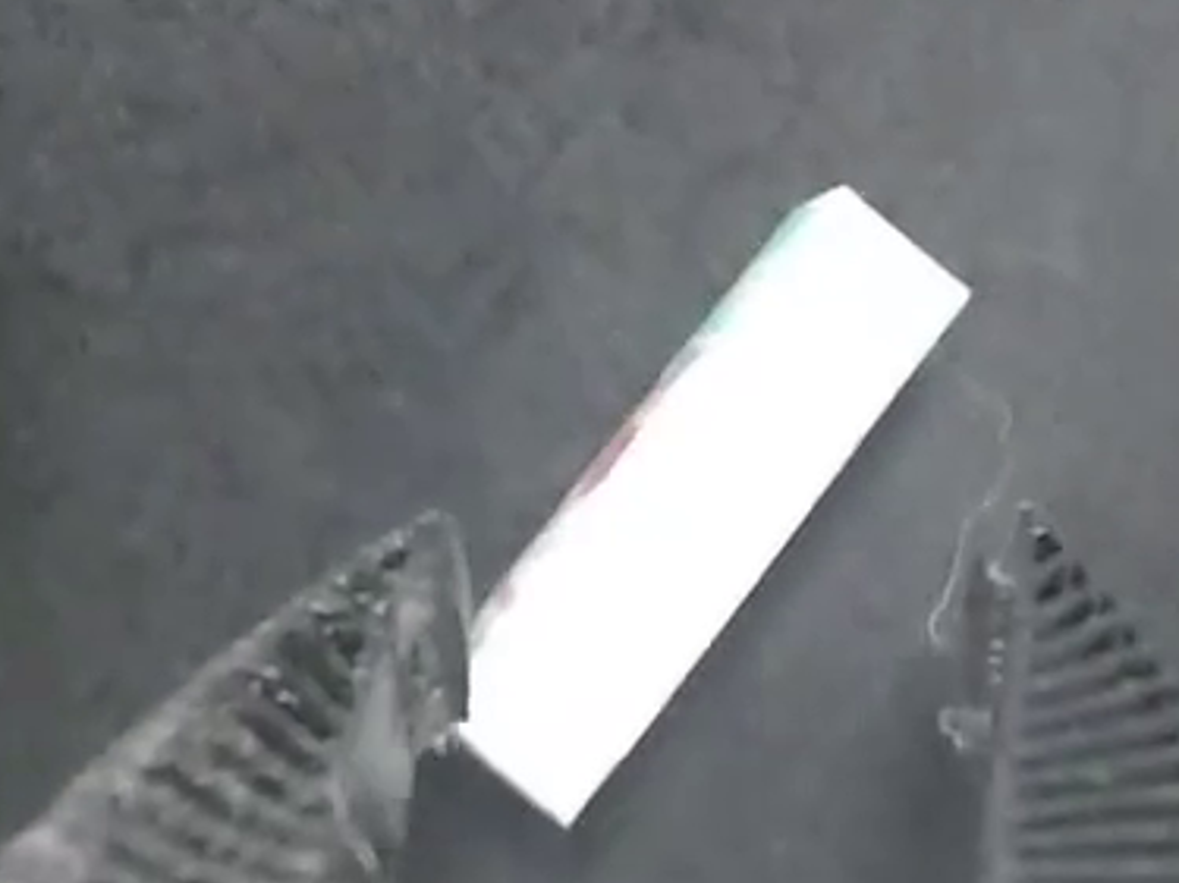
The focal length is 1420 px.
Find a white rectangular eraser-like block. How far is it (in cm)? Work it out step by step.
Location: (661, 538)
Edge pixels: (493, 764), (894, 228)
Apparent size = √((894 − 493)² + (764 − 228)²) = 669 px
Physical size ≈ 7.1 cm
Depth = focal length × physical size ÷ apparent size = 1420 × 7.1 ÷ 669 = 15.1 cm
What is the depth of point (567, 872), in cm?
15.7
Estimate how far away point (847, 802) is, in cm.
16.0
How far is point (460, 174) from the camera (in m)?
0.156
